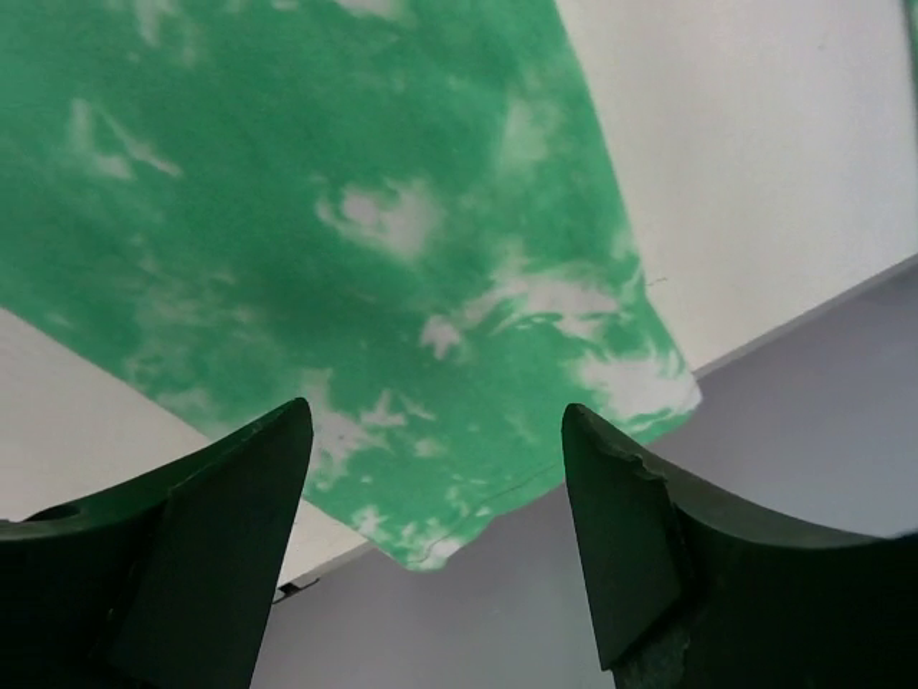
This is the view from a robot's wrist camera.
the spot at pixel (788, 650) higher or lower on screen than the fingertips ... Lower.
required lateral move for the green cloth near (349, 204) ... Left.
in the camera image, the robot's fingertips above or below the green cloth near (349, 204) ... Below.
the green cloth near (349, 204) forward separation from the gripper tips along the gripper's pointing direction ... 45 mm.
